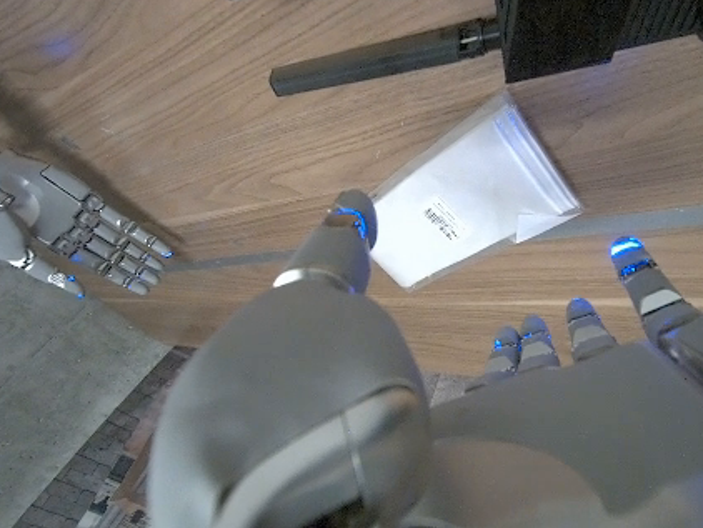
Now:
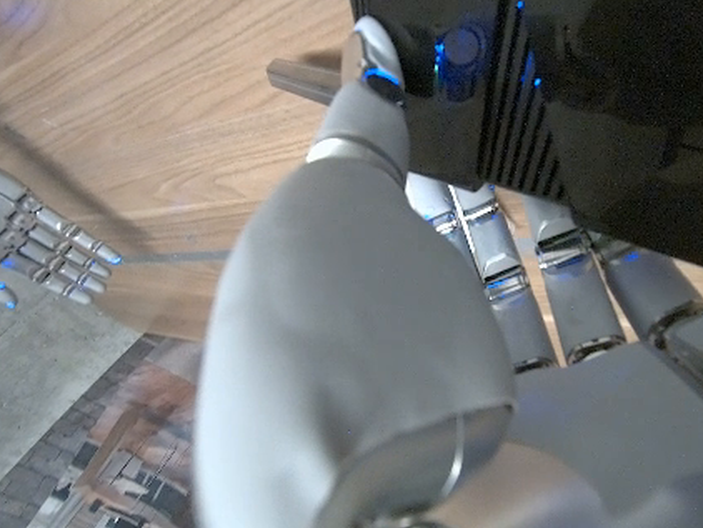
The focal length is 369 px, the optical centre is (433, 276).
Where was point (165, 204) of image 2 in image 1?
[215, 207]
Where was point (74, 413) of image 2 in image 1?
[108, 427]
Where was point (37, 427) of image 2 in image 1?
[72, 441]
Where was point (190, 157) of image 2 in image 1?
[248, 156]
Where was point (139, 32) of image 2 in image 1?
[214, 32]
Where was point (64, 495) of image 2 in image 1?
[102, 508]
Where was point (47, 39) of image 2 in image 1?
[119, 45]
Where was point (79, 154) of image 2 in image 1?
[133, 161]
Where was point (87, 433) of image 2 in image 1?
[122, 446]
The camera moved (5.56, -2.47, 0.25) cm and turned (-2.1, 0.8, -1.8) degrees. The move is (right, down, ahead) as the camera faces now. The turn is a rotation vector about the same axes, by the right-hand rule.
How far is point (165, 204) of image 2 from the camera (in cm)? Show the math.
In image 1: (215, 207)
Lens distortion: small
Without the rotation = (215, 207) rotated by (2.1, -0.8, 1.8) degrees = (209, 185)
Shift in x = 209 - 165 = 44 px
Pixels from centre = 209 - 433 = -224 px
Depth = (focal length * move right - pixels from centre * move ahead) / shift = (369 * 5.56 - (-224) * 0.25) / 44 = (2051.64 - (-56)) / 44 = 2107.64 / 44 = 47.9 cm
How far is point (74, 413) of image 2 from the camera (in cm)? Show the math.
In image 1: (108, 427)
Lens distortion: small, but non-square pixels can throw off triangulation
Depth by eye ~ 81.3 cm
